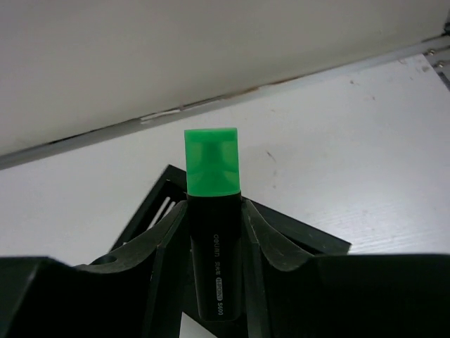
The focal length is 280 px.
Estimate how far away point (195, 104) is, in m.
0.52
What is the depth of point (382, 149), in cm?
36.7
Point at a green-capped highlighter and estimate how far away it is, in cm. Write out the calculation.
Position in the image: (211, 148)
Edges: (211, 128), (218, 320)
Size in the image = sqrt((218 - 211)**2 + (320 - 128)**2) = 192 px
True size ~ 9.9 cm
Depth = focal length * true size / size in the image = 280 * 9.9 / 192 = 14.4 cm
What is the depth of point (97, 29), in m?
0.39
